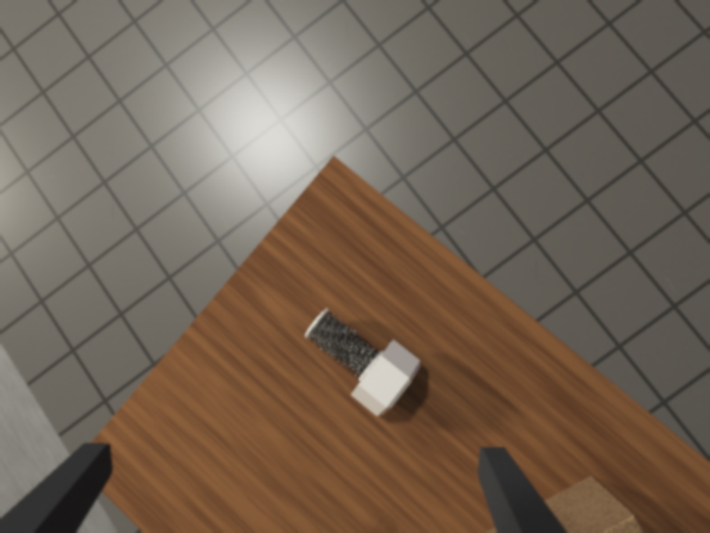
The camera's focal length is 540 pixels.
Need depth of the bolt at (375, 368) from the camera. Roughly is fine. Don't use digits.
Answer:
Twenty-seven centimetres.
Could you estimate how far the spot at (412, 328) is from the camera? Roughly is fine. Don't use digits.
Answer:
Thirty centimetres.
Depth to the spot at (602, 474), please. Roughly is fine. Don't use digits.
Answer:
Twenty-eight centimetres.
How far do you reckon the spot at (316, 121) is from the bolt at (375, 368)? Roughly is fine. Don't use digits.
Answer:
Fourteen centimetres.
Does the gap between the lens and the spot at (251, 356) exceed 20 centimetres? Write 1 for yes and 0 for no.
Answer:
1
